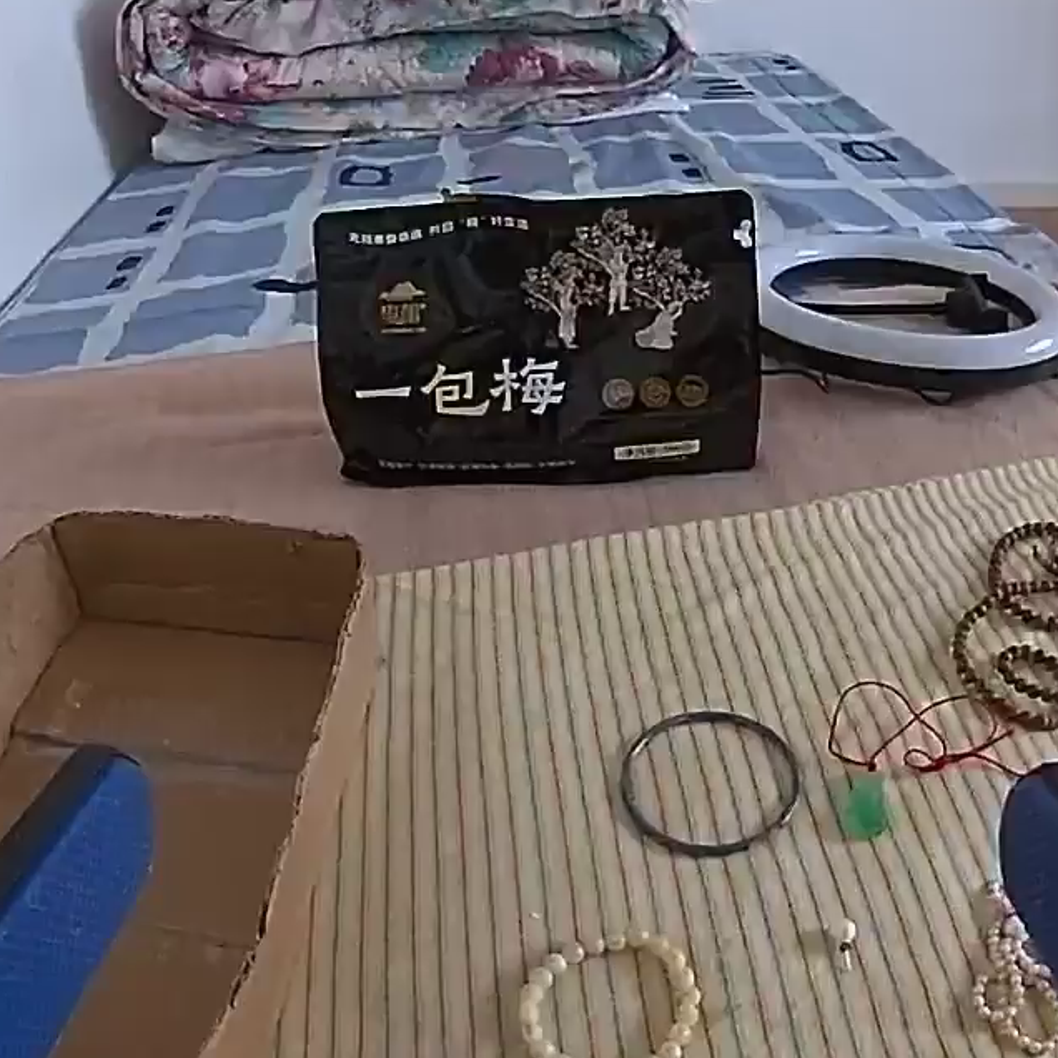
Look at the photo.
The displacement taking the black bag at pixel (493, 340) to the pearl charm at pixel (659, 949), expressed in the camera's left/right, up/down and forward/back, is 71 millimetres right, 233 millimetres down and 224 millimetres back.
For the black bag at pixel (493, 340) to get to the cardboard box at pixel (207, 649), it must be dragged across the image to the left.
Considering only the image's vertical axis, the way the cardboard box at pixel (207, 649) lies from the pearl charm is up.
